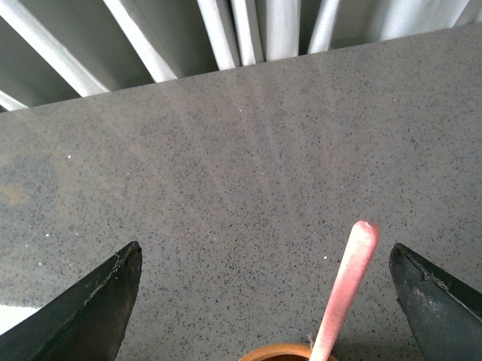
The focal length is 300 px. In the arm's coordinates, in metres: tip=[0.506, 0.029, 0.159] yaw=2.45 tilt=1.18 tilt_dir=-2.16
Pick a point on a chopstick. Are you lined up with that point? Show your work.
Chopstick: at (343, 289)
Spot straight below the gripper: (300, 343)
Offset right in the image ~ 0.024 m
Offset up in the image ~ -0.012 m, ignoring height (the point only appears above the landing spot because of the viewpoint)
Image right, in the arm's axes = (cos(yaw), sin(yaw)) = (cos(2.45), sin(2.45)) = (-0.770, 0.638)
Image up, in the arm's axes = (-sin(yaw), cos(yaw)) = (-0.638, -0.770)
Move = offset right * image right + offset up * image up = 0.024 * (-0.770, 0.638) + (-0.012) * (-0.638, -0.770) = (-0.011, 0.025) m
New position = tip + move = (0.506, 0.029) + (-0.011, 0.025) = (0.495, 0.054) m
Distance to move = sqrt((-0.011)**2 + 0.025**2) = 0.027 m
Lined up (within 0.02 m)? 0.027 >= 0.02, so no
